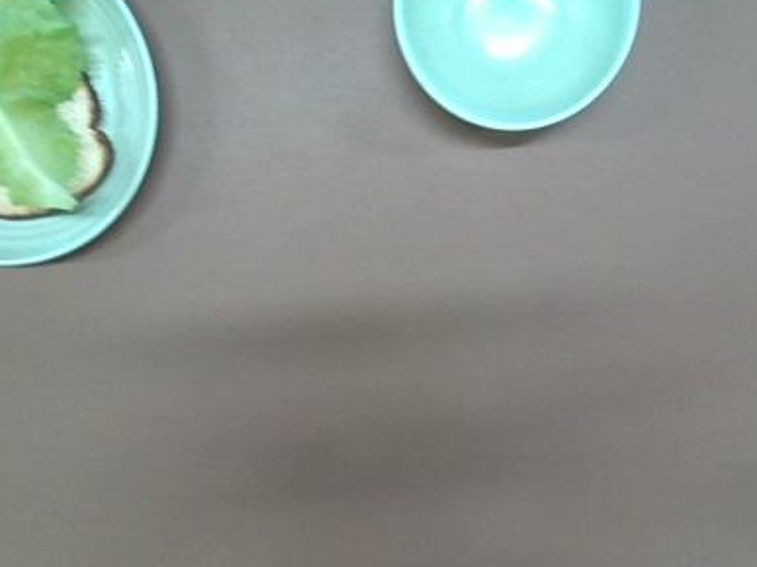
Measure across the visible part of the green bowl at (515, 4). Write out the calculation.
Actual span ~ 13.5 cm
Edges: (394, 4), (640, 4)
Span in the image = 640 - 394 = 246 px
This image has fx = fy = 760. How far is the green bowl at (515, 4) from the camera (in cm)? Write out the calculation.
Distance from the camera = focal length * actual span / span in the image = 760 * 13.5 / 246 = 41.7 cm
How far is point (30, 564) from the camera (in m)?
0.53
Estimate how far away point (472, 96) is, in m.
0.45
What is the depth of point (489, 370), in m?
0.51
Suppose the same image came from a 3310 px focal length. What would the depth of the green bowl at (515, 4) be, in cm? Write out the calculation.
Distance from the camera = focal length * actual span / span in the image = 3310 * 13.5 / 246 = 181.6 cm
